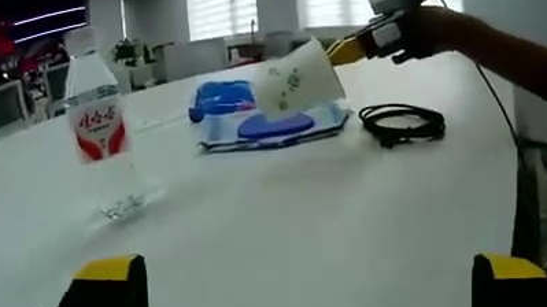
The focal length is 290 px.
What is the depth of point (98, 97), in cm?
18.7
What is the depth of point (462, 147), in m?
0.33
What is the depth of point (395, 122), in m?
0.44
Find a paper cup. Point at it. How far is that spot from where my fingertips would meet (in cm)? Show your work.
Where the fingertips would meet: pixel (310, 235), depth ≈ 12.4 cm
Paper cup: pixel (299, 81), depth ≈ 27.4 cm
Ahead = object depth - fingertip depth = 27.4 - 12.4 = 15.0 cm
Right of the fingertips ≈ -1.3 cm
Down from the fingertips ≈ -9.1 cm
Total distance = √(ahead² + right² + down²) = √(15.0² + (-1.3)² + (-9.1)²) = 17.6 cm
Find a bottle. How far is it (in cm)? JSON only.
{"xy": [95, 108], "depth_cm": 18.5}
